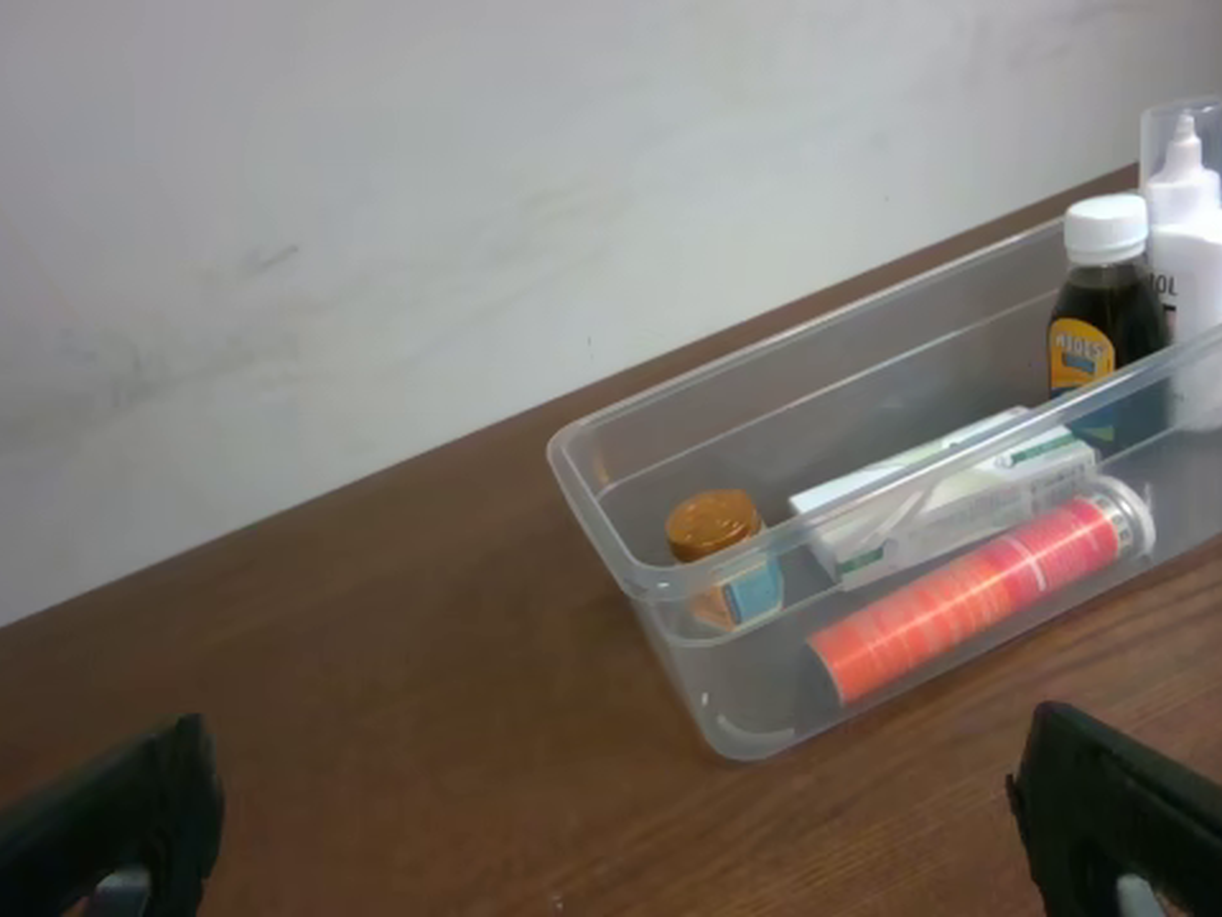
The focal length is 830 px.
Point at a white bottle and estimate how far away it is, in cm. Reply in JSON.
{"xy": [1197, 233], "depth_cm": 34.1}
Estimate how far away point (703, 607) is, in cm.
26.1
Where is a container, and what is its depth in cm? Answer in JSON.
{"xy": [882, 378], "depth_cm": 39.1}
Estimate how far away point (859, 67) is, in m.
0.615
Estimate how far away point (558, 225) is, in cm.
60.0
